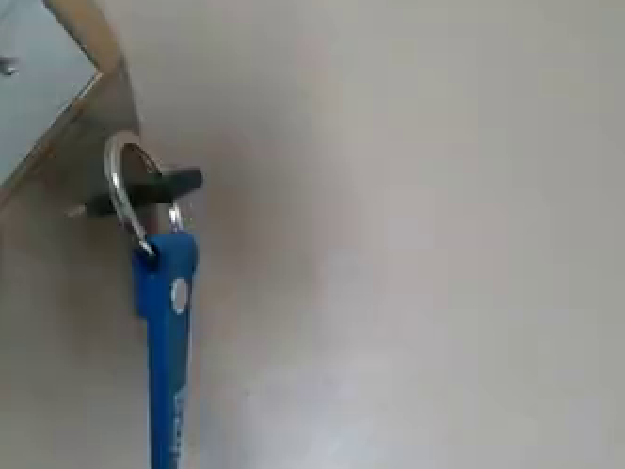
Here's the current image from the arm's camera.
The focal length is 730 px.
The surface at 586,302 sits 318 mm from the camera.
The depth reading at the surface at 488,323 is 314 mm.
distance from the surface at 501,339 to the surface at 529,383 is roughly 22 mm
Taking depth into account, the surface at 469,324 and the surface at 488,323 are 8 mm apart.
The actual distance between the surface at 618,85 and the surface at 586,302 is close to 88 mm.
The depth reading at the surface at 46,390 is 294 mm.
